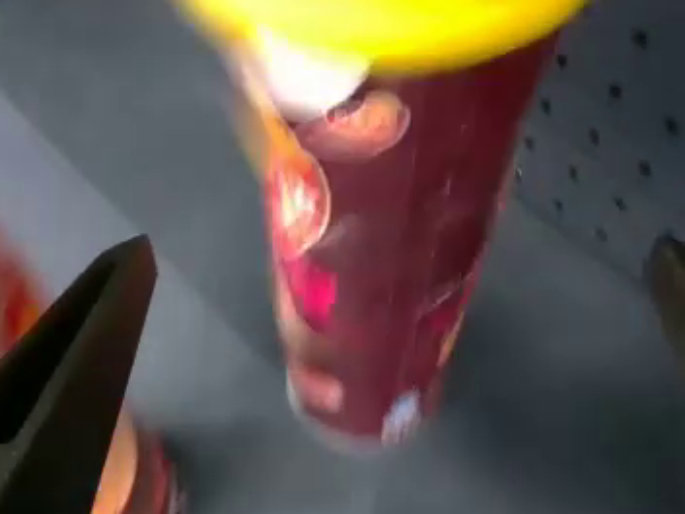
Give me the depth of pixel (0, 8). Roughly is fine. Approximately 41 cm.
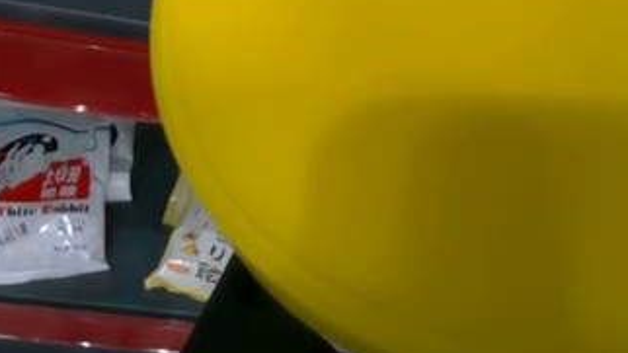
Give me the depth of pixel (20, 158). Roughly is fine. Approximately 68 cm.
